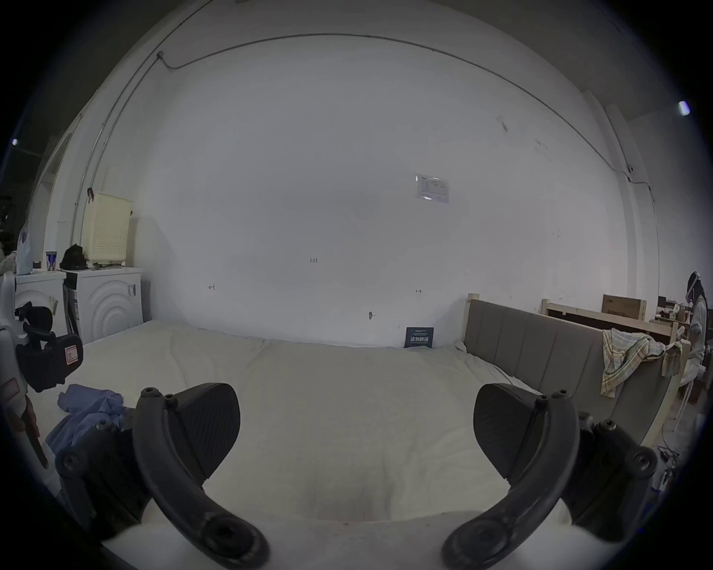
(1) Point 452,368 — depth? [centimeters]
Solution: 84.3 centimeters
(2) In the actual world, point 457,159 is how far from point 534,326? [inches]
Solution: 45.5 inches
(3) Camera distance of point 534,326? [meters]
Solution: 0.611 meters
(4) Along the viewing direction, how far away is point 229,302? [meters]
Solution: 1.118 meters
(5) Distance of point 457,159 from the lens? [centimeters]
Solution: 116.3 centimeters
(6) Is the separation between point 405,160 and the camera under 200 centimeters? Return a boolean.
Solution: True
